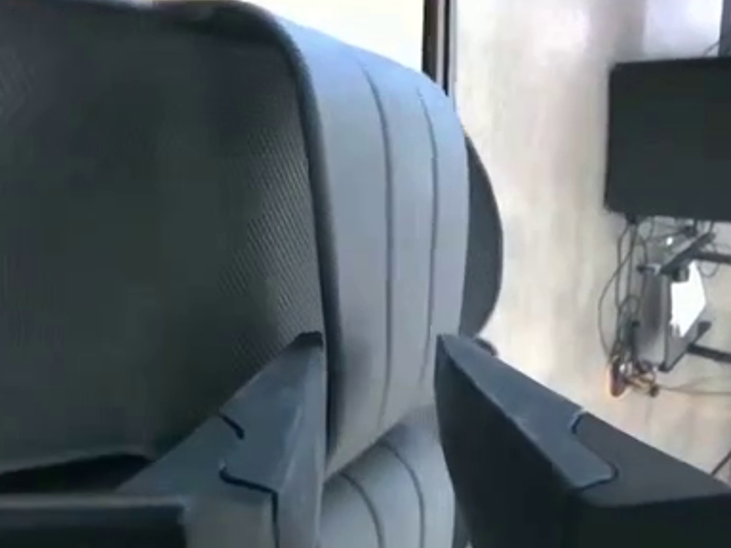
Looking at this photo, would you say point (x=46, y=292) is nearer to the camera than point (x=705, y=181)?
yes
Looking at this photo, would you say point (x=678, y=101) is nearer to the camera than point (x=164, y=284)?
no
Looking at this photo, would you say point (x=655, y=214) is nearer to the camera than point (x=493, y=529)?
no
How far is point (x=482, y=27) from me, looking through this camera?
1.90 m
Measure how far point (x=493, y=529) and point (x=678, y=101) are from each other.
2.63 m
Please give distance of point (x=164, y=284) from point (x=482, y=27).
1.96 m
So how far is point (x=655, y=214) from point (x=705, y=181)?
0.22 m
